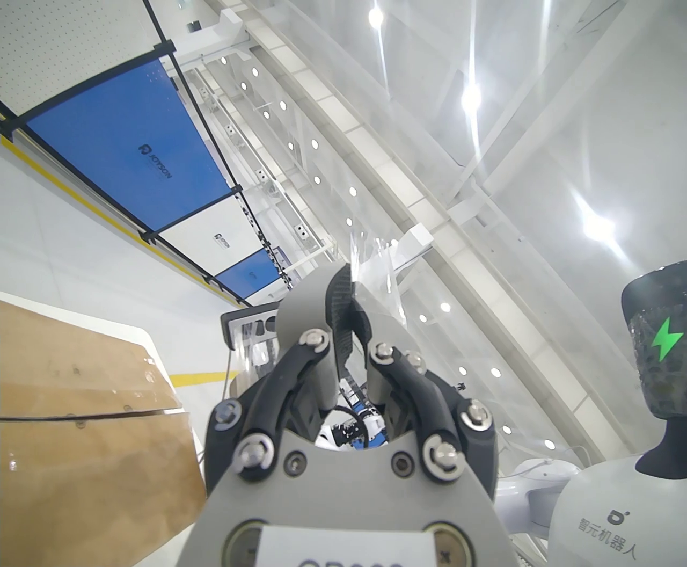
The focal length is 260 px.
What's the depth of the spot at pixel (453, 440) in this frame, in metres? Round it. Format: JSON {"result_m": 0.06}
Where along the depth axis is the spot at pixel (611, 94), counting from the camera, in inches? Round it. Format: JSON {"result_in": 76}
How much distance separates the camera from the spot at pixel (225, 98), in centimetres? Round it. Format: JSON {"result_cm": 647}
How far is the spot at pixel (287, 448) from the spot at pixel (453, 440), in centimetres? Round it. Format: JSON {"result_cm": 4}
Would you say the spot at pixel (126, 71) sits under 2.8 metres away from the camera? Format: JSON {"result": true}
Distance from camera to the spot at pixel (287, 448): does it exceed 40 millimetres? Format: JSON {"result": true}
